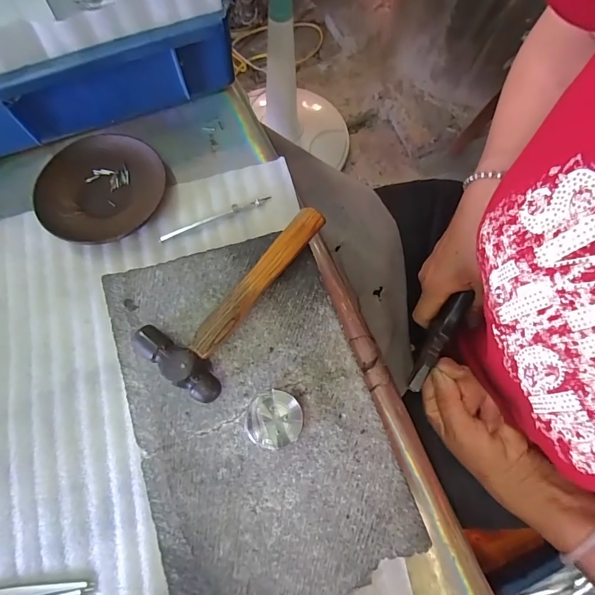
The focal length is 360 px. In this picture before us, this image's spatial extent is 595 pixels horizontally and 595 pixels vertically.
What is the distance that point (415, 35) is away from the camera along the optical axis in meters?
0.996

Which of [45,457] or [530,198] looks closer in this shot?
[530,198]

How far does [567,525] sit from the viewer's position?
0.299m

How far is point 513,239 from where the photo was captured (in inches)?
8.55

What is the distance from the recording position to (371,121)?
1088 millimetres

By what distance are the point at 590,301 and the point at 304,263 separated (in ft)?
0.556

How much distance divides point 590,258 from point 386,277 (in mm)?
201

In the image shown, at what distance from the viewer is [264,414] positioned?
21.6 cm

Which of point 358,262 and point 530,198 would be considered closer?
point 530,198

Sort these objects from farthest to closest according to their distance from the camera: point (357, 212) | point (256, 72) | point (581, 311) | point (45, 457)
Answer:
point (256, 72), point (357, 212), point (45, 457), point (581, 311)

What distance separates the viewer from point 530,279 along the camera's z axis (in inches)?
8.24

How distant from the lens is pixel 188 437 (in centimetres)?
22.9

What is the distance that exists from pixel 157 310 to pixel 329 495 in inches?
6.53

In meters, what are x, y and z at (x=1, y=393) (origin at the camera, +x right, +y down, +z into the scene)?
(-0.234, 0.075, 0.286)

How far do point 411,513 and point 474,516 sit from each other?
221mm

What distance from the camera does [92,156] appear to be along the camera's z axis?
0.351 m

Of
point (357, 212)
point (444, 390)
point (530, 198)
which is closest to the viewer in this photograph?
point (530, 198)

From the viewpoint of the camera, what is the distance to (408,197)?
0.474 metres

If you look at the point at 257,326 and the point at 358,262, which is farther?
the point at 358,262

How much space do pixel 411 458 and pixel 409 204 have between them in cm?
31.0

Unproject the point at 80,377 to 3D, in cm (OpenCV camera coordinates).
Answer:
(-17.6, 6.5, 29.4)

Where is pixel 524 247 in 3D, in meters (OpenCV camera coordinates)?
(0.132, -0.029, 0.211)

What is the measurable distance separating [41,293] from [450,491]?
440 millimetres
